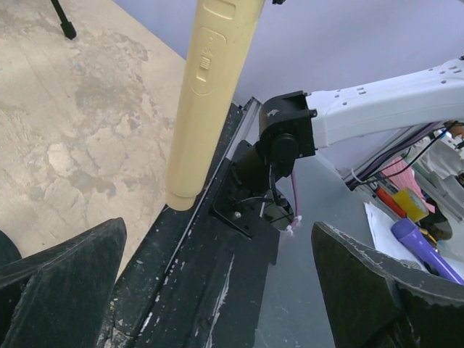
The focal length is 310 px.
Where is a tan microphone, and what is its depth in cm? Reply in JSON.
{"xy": [225, 17], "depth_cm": 15.9}
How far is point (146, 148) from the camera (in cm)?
40.9
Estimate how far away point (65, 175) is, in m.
0.312
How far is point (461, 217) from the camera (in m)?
1.207
